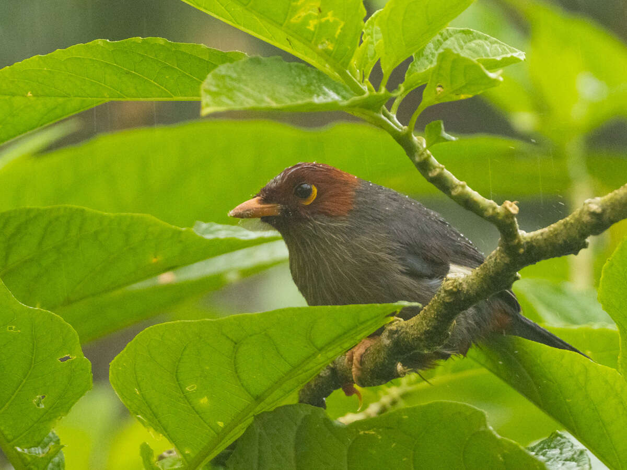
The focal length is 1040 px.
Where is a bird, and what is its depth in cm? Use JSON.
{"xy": [379, 256], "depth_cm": 53.2}
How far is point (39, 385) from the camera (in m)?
0.468
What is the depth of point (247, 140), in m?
0.600
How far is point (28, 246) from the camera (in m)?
0.512
